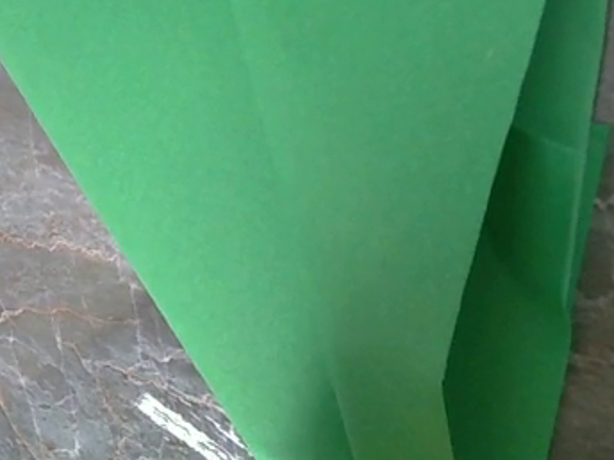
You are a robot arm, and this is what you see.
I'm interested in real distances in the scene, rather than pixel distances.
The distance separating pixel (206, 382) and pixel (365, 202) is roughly 4 centimetres.
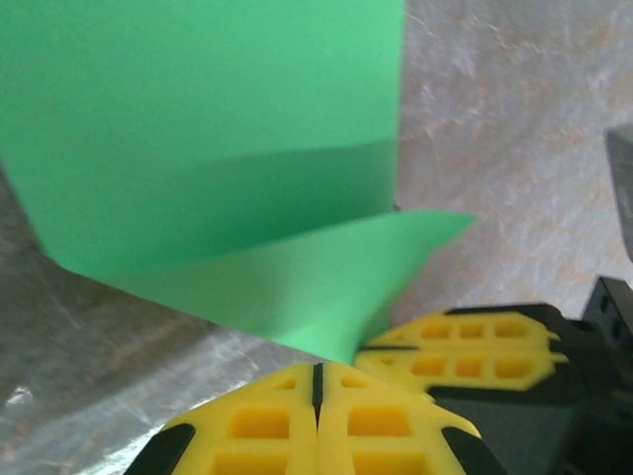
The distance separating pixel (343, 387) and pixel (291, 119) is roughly 6 centimetres.
